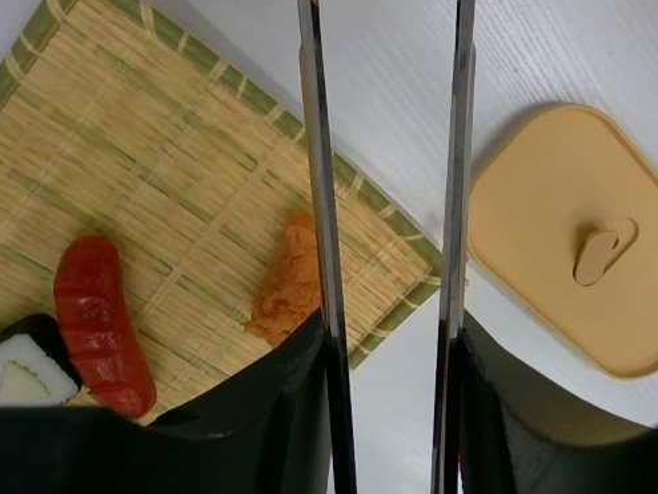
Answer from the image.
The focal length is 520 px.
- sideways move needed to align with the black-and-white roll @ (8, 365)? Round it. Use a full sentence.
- The lateral move that lines the hand up with the black-and-white roll @ (8, 365) is 7 in to the left.
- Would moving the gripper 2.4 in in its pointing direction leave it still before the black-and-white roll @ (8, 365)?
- No
